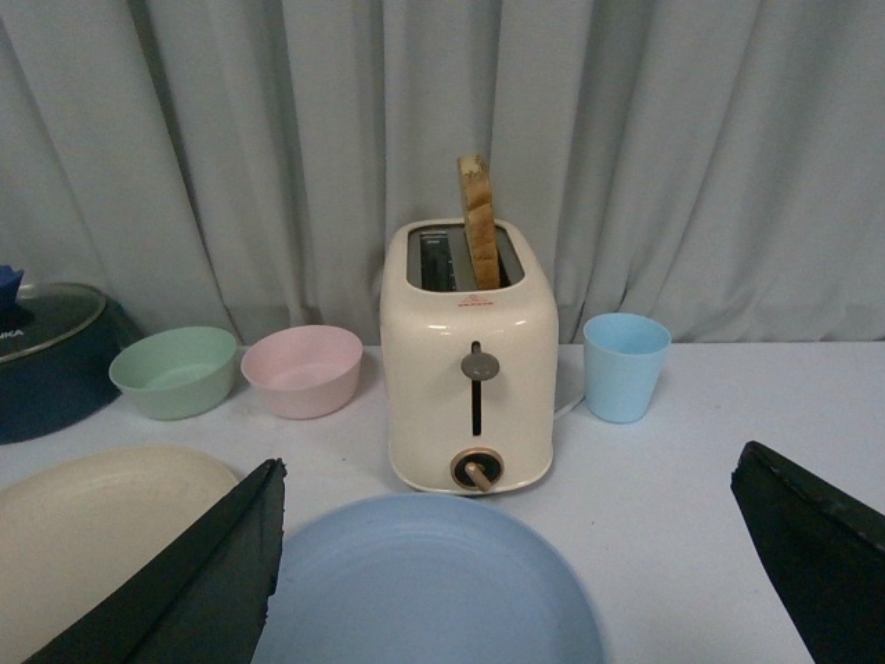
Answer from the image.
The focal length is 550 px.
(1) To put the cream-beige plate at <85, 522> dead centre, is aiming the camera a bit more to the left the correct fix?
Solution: yes
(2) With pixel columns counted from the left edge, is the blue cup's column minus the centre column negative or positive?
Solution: positive
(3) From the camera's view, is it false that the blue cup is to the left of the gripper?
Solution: yes
